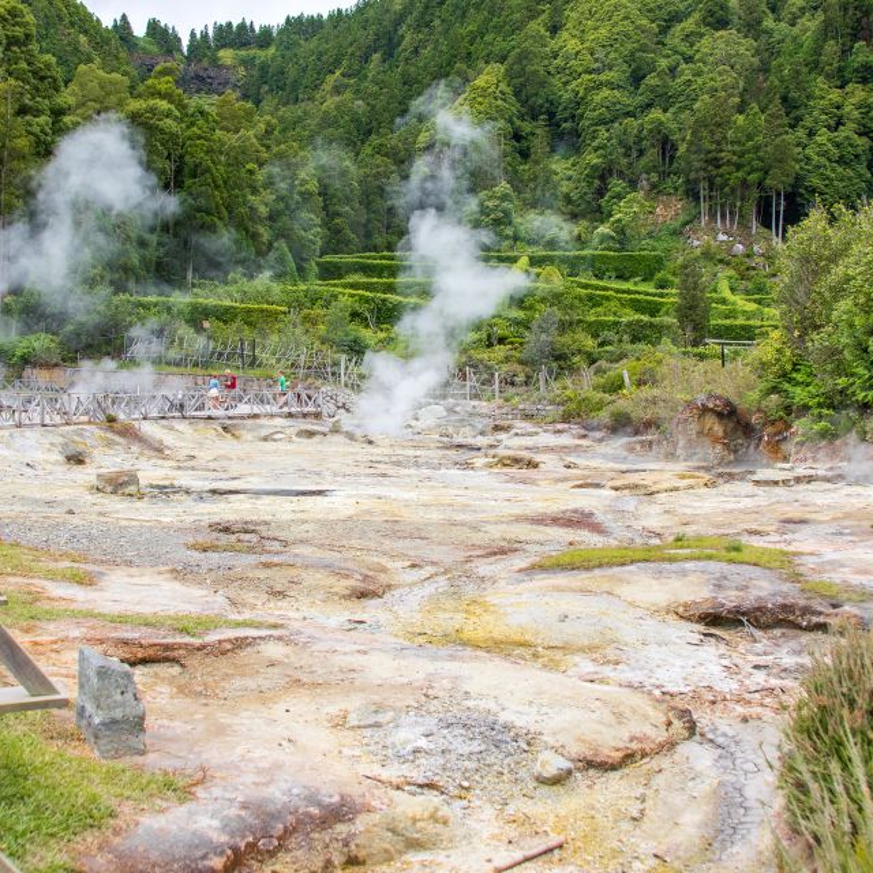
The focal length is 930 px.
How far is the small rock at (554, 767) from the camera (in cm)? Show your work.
Opposite edges: (534, 768), (575, 768)
Physical size: about 27.0 cm
Size in the image = 575 - 534 = 41 px
Depth = focal length * physical size / size in the image = 930 * 27.0 / 41 = 612.4 cm
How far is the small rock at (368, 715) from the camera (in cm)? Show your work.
Opposite edges: (347, 716), (396, 716)
Physical size: about 35.5 cm
Size in the image = 396 - 347 = 49 px
Depth = focal length * physical size / size in the image = 930 * 35.5 / 49 = 673.8 cm
